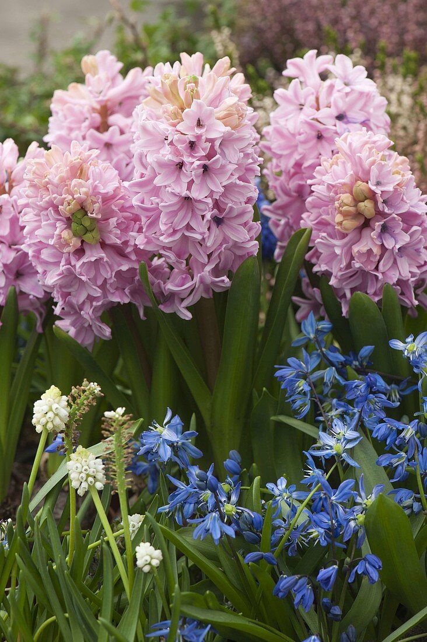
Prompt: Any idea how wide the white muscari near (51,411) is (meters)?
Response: 0.017 meters.

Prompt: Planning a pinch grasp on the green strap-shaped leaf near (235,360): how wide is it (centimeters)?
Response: 2.0 centimeters.

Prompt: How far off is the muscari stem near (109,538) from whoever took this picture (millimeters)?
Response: 475 millimeters.

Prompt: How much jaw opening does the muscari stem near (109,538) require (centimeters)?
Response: 0.3 centimeters.

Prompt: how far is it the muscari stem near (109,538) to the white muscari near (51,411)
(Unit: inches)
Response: 2.7 inches.

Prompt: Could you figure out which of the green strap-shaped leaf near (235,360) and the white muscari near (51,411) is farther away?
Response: The green strap-shaped leaf.

